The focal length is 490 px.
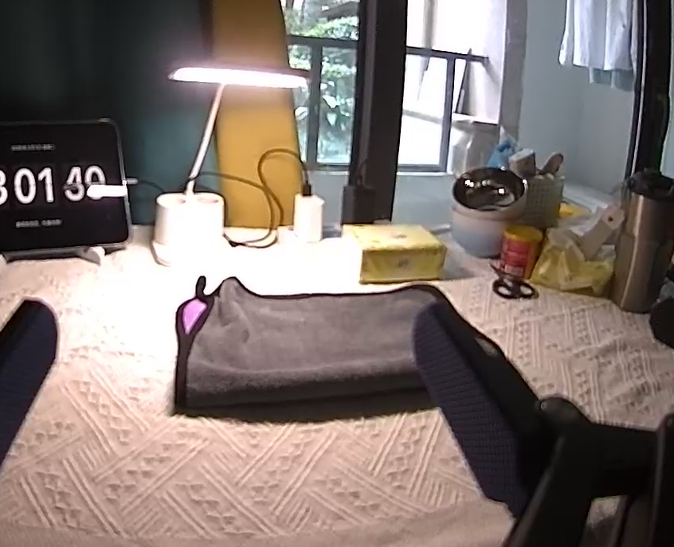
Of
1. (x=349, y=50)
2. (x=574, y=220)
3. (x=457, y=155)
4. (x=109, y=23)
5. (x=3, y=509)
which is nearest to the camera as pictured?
(x=3, y=509)

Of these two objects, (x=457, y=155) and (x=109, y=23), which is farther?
(x=457, y=155)

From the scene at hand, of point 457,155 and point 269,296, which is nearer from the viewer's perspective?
point 269,296

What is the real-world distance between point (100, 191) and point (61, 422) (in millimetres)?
375

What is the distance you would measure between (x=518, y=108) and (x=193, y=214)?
231.1 cm

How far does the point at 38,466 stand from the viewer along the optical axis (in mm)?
266

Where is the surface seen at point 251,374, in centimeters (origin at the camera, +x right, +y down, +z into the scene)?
(-6.6, 8.3, 38.6)

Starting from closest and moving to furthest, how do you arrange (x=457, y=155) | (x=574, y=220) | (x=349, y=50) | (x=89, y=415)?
(x=89, y=415)
(x=574, y=220)
(x=349, y=50)
(x=457, y=155)

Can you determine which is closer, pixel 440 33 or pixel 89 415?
pixel 89 415

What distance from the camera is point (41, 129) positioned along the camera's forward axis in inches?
21.28

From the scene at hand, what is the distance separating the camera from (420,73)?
8.608ft

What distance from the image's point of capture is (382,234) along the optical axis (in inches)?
25.61

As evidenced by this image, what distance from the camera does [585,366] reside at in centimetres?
46.2

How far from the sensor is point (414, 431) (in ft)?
1.23

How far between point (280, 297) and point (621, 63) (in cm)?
187.3

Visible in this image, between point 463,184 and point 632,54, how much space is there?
149.4 cm

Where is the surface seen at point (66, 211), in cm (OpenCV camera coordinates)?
(-34.6, -7.2, 55.8)

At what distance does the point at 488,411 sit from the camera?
0.09 metres

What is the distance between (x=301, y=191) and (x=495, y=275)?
30.5 cm

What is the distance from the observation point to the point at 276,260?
26.25 inches

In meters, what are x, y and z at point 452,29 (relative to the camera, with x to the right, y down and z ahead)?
(0.752, -1.393, 2.608)

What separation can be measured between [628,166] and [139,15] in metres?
1.28

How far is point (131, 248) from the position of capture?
624mm
